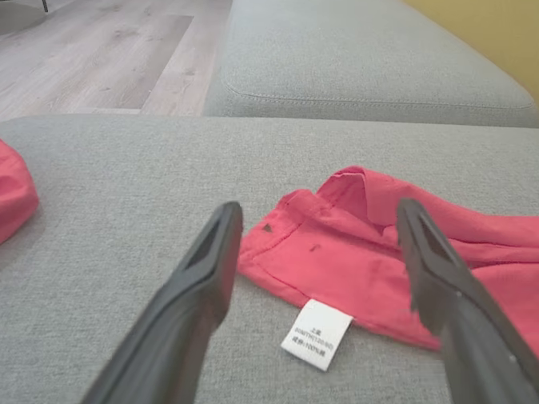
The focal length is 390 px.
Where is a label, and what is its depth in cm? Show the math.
Pixel: (311, 342)
Endpoints: (302, 359), (329, 306)
Size in the image = √((329 − 302)² + (359 − 306)²) = 59 px
True size ≈ 2.9 cm
Depth = focal length × true size ÷ size in the image = 390 × 2.9 ÷ 59 = 19.2 cm
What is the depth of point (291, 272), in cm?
22.6
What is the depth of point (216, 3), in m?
2.548
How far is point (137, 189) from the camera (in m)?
0.290
